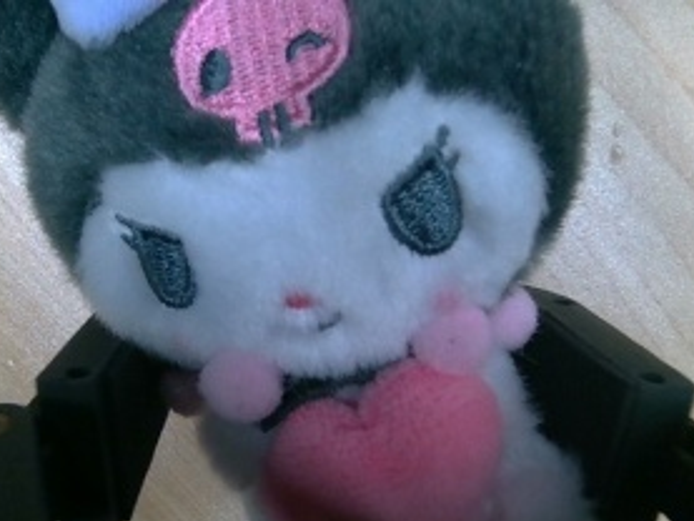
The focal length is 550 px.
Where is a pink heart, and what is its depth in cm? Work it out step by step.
Location: (382, 467)
Edge pixels: (277, 436), (488, 489)
Span in pixels = √((488 − 277)² + (489 − 436)²) = 218 px
Physical span ≈ 2.4 cm
Distance = focal length × physical span / span in pixels = 550 × 2.4 / 218 = 6.1 cm
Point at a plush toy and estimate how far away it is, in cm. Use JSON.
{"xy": [304, 156], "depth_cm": 5.0}
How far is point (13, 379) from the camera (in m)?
0.113
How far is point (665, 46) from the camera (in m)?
0.099
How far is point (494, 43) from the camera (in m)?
0.048
